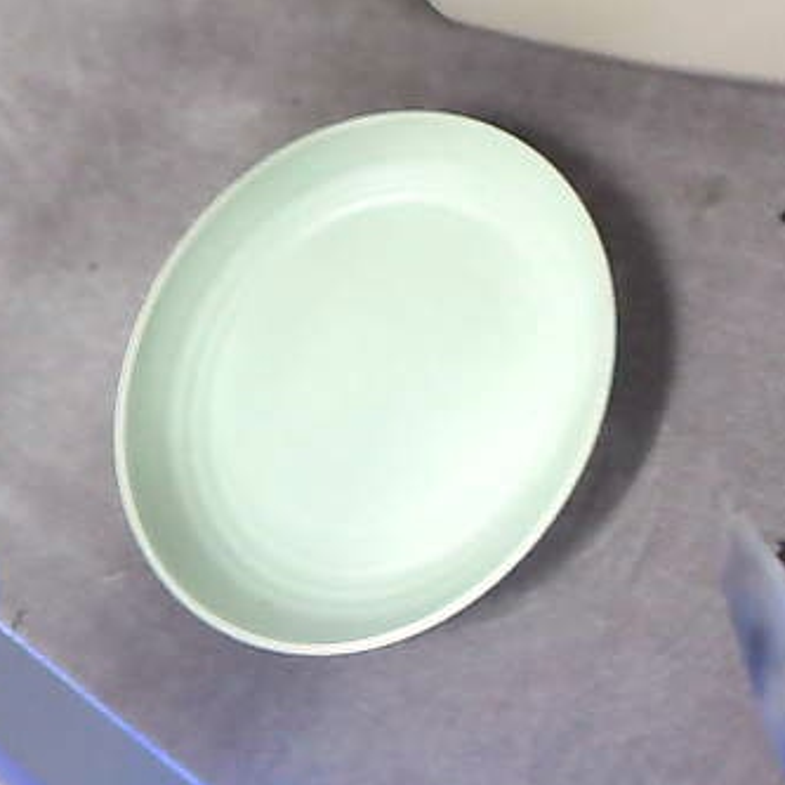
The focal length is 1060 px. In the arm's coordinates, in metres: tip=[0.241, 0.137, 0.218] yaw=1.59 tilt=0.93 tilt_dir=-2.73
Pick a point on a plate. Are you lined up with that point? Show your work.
Plate: pixel (373, 380)
Where the gripper would land if it went straight down: (693, 740)
Error right in the image: about -0.095 m
Error up in the image: about 0.125 m
Image right, in the arm's axes = (cos(yaw), sin(yaw)) = (cos(1.59), sin(1.59)) = (-0.019, 1.000)
Image up, in the arm's axes = (-sin(yaw), cos(yaw)) = (-1.000, -0.019)
Move = error right * image right + error up * image up = -0.095 * (-0.019, 1.000) + 0.125 * (-1.000, -0.019) = (-0.123, -0.097) m
Goal = tip + move = (0.241, 0.137) + (-0.123, -0.097) = (0.118, 0.040) m
Distance to move = sqrt((-0.123)^2 + (-0.097)^2) = 0.157 m
Lined up (within 0.02 m)? 0.157 >= 0.02, so no
